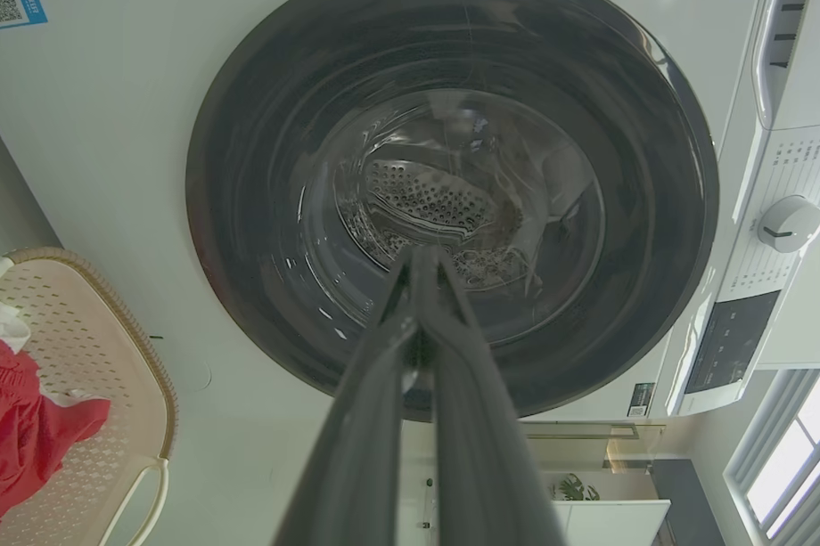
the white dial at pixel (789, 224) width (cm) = 6
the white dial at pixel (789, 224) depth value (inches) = 17
